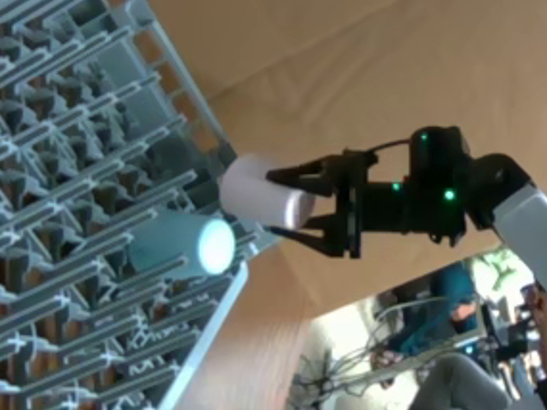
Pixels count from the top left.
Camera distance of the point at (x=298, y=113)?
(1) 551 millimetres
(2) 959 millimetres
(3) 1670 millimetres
(2) 959 millimetres
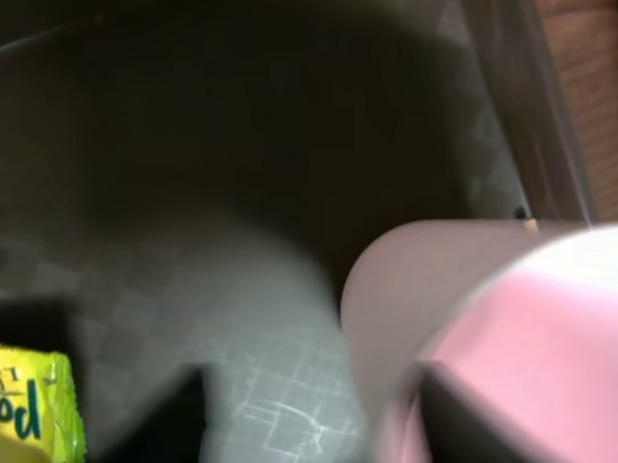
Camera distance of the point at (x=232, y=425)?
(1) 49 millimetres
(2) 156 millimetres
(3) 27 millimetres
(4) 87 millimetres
(2) 156 millimetres
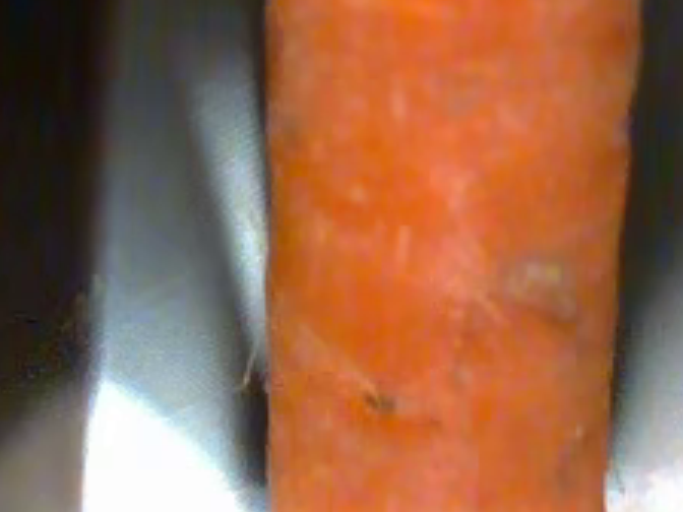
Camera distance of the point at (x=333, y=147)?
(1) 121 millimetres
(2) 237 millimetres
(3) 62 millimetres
(3) 62 millimetres
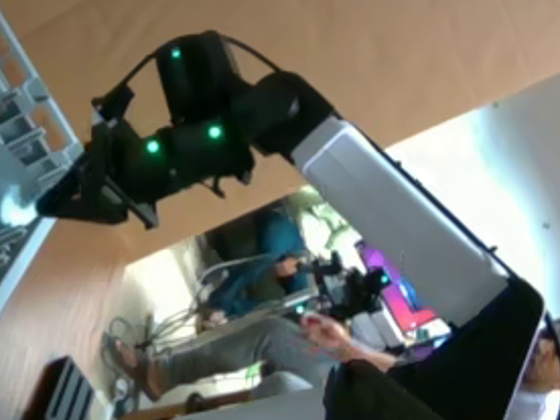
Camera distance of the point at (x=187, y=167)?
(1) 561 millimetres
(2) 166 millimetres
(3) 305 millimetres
(1) 561 millimetres
